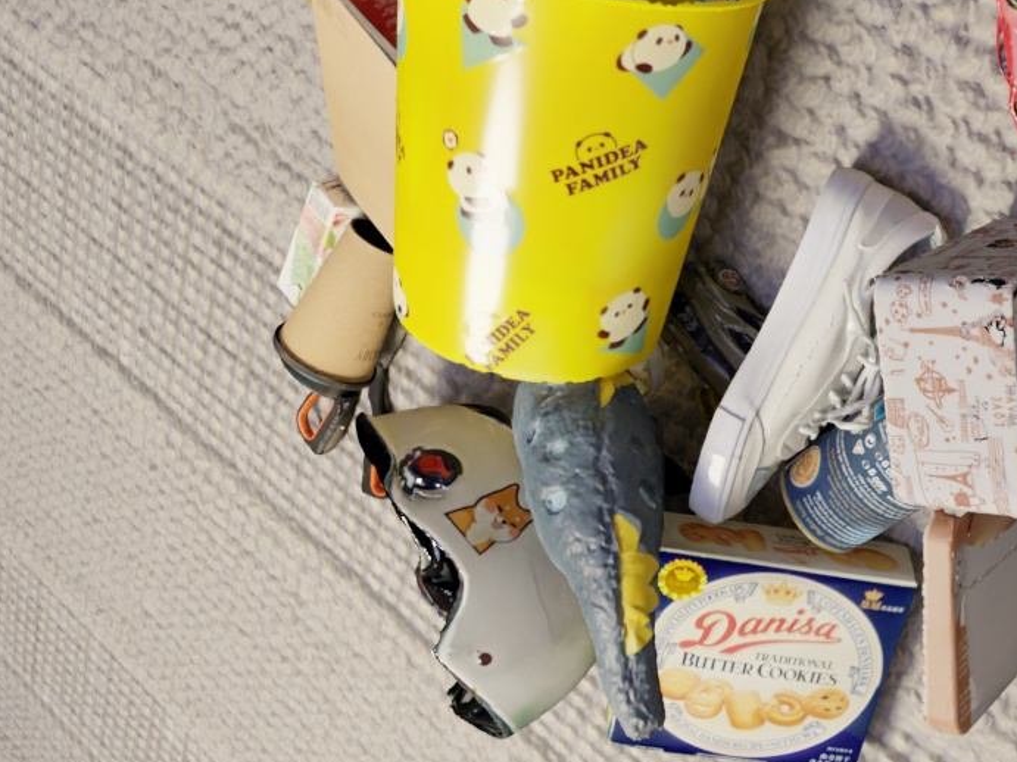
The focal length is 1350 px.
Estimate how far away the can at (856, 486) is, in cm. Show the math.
Edge pixels: (786, 505), (889, 454)
Actual span across the line of sight ~ 7.4 cm
Span in pixels = sqrt((889 - 786)**2 + (505 - 454)**2) = 115 px
Depth = focal length * actual span / span in pixels = 1350 * 7.4 / 115 = 86.9 cm
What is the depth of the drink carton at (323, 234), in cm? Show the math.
Edge pixels: (346, 190), (277, 285)
Actual span across the line of sight ~ 10.0 cm
Span in pixels = sqrt((346 - 277)**2 + (285 - 190)**2) = 117 px
Depth = focal length * actual span / span in pixels = 1350 * 10.0 / 117 = 115.4 cm
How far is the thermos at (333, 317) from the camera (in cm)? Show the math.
Edge pixels: (390, 247), (299, 381)
Actual span across the line of sight ~ 13.6 cm
Span in pixels = sqrt((390 - 299)**2 + (381 - 247)**2) = 162 px
Depth = focal length * actual span / span in pixels = 1350 * 13.6 / 162 = 113.3 cm
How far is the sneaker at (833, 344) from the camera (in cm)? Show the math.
Edge pixels: (880, 182), (715, 523)
Actual span across the line of sight ~ 23.9 cm
Span in pixels = sqrt((880 - 715)**2 + (523 - 182)**2) = 379 px
Depth = focal length * actual span / span in pixels = 1350 * 23.9 / 379 = 85.1 cm
